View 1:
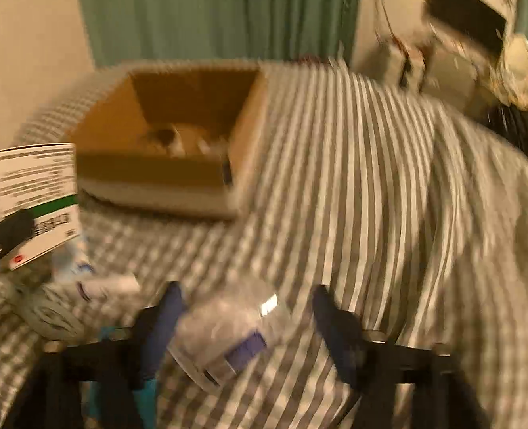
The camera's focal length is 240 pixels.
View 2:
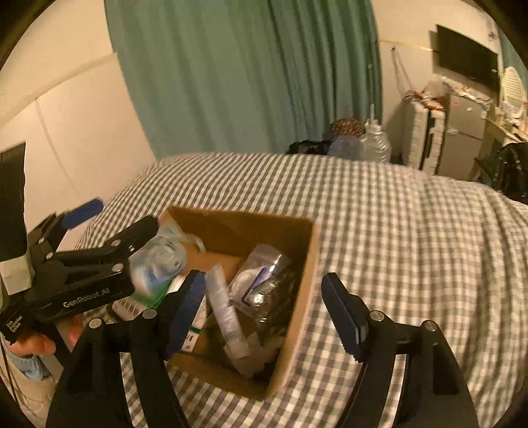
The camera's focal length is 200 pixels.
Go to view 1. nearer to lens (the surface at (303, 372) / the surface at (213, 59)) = The surface at (303, 372)
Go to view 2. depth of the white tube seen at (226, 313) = 20.4 cm
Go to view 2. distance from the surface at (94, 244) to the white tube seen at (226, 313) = 40.2 cm
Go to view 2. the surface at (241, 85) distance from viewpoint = 103.3 cm
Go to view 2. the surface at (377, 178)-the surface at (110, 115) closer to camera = The surface at (377, 178)
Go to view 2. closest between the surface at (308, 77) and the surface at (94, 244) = The surface at (94, 244)
